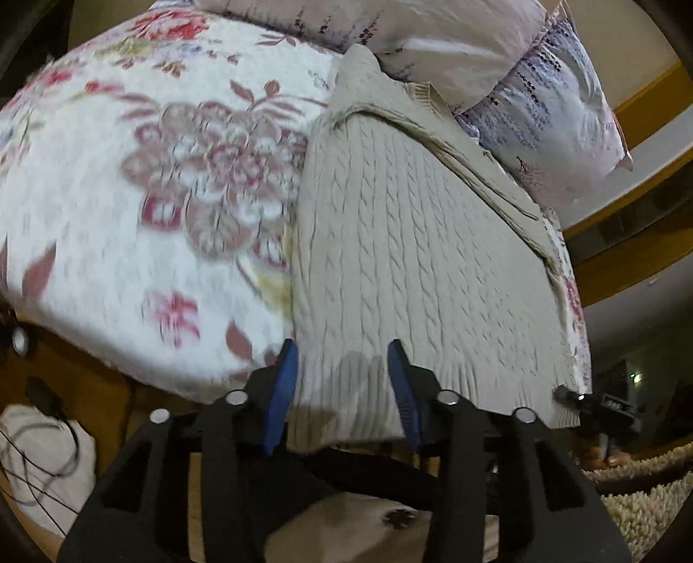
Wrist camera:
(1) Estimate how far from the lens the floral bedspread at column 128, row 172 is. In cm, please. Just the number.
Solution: 10.1
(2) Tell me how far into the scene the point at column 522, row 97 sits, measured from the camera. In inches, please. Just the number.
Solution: 13.2
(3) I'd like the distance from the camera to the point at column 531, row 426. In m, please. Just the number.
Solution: 0.056
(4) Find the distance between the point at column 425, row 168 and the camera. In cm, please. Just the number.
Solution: 25.2
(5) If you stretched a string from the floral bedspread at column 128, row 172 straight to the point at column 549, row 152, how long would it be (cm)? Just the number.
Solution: 64.7
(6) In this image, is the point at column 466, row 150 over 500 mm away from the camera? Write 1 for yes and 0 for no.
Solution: 0
